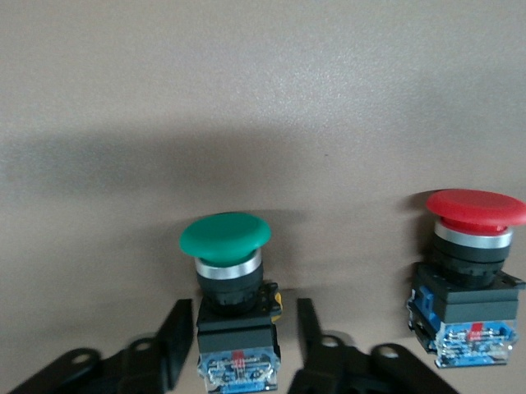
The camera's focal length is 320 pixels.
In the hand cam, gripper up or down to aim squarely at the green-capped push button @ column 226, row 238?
Up
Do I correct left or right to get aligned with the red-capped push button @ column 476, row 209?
Right
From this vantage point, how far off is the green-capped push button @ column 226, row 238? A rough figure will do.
Around 5 in
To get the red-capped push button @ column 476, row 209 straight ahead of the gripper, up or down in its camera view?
Up
